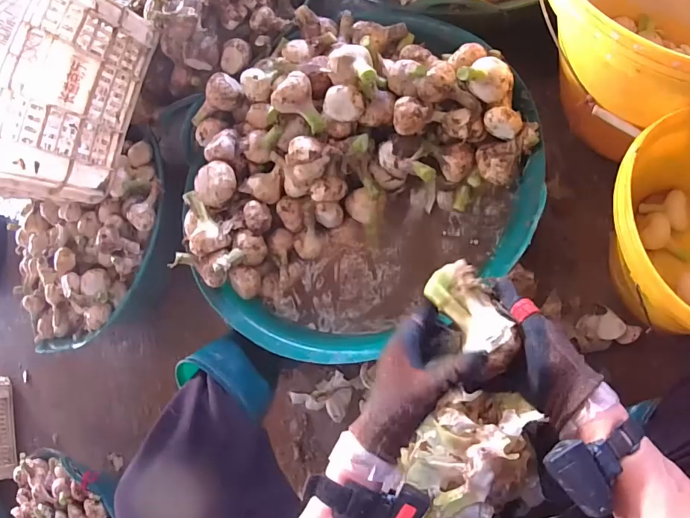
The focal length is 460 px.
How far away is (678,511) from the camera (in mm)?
249

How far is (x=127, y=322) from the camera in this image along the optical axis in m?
1.015

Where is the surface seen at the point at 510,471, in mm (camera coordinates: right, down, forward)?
(213, 273, 524)

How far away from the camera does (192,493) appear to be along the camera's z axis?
44.7 cm

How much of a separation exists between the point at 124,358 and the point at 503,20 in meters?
1.023

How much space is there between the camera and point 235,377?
0.585m

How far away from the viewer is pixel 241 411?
1.740 ft

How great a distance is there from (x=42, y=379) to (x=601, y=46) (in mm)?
1548

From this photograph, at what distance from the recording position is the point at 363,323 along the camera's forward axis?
2.113 feet

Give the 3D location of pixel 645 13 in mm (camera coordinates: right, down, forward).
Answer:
(454, -424, 546)

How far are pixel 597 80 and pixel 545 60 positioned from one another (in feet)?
0.560

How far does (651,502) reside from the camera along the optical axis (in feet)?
0.871

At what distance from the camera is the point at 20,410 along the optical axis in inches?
48.17

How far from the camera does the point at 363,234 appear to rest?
670 millimetres

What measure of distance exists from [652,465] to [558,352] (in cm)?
12.8

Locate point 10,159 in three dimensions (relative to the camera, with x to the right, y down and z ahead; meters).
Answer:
(-0.486, -0.166, 0.529)
